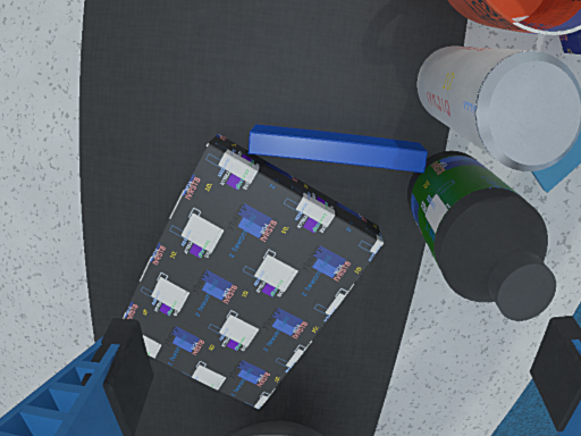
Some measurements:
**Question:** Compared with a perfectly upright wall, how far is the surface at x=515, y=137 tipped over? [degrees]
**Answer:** 90°.

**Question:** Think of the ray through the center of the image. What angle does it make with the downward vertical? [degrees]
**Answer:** 21°.

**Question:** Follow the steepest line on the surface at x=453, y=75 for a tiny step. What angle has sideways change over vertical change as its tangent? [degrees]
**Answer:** 0°.

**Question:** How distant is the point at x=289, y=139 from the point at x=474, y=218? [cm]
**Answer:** 12.6 cm.

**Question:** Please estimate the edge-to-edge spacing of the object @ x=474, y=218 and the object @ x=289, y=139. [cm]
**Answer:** 0.3 cm.

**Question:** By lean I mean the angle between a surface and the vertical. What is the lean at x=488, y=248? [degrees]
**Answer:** 32°.

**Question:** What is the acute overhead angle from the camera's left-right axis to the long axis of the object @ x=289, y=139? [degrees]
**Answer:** 5°.

